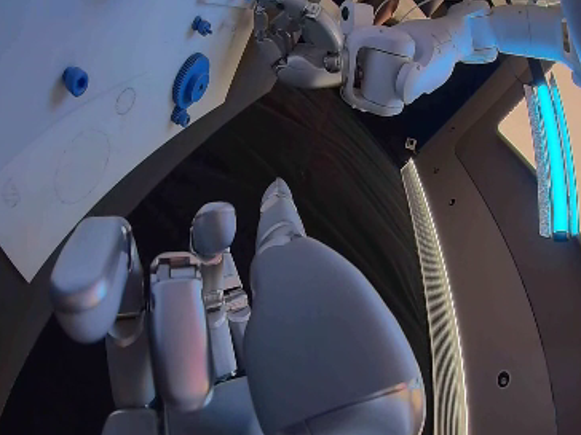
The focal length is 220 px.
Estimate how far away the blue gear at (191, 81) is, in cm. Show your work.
Real size ≈ 7.5 cm
Edge pixels: (173, 119), (204, 56)
Apparent size = √((204 - 173)² + (119 - 56)²) = 70 px
Distance from the camera = focal length × real size / apparent size = 220 × 7.5 / 70 = 23.6 cm
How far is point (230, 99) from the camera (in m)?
0.426
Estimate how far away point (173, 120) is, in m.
0.245
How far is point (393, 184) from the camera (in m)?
2.172
